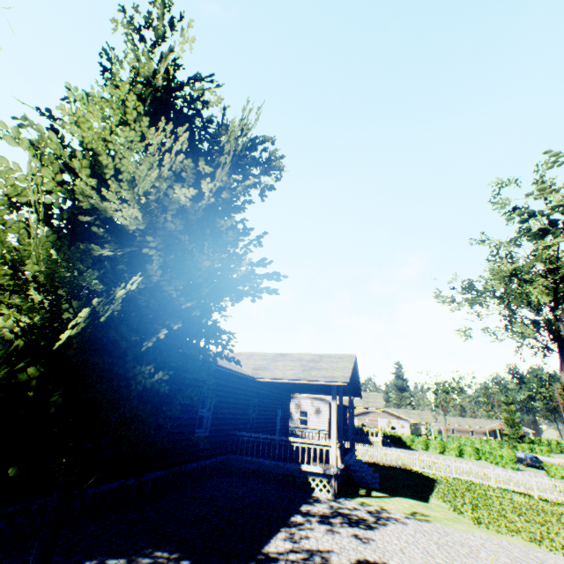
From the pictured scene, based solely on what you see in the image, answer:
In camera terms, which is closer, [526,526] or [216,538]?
[216,538]

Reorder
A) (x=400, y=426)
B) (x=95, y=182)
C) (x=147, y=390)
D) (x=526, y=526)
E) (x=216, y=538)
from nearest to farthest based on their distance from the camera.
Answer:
(x=95, y=182) < (x=147, y=390) < (x=216, y=538) < (x=526, y=526) < (x=400, y=426)

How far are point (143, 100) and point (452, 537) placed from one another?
46.2 feet

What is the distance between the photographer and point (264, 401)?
17.7m

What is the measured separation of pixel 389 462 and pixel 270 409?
1201 centimetres

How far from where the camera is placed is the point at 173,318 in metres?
2.63

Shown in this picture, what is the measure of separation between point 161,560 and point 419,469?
22961mm

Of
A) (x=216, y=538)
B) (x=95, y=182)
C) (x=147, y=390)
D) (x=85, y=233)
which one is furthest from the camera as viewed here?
(x=216, y=538)

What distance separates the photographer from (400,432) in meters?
48.2

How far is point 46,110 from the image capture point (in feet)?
13.9

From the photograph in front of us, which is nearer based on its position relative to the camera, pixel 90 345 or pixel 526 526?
pixel 90 345

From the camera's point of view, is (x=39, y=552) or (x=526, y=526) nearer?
(x=39, y=552)

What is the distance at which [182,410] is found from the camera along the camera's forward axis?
33.7 ft

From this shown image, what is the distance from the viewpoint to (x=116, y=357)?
2.54m

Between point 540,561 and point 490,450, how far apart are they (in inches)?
1524

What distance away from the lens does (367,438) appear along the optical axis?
35.8 meters

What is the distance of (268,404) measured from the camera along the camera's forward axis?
1823 cm

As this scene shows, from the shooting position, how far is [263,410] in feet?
57.4

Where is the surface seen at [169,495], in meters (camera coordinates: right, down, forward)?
(-3.53, 6.72, 8.87)

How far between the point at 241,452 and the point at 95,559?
9996mm

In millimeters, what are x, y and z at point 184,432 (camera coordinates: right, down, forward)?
(-3553, 5482, 10289)

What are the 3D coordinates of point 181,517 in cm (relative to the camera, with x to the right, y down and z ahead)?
(-257, 607, 726)

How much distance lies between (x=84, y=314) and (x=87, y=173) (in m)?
2.16
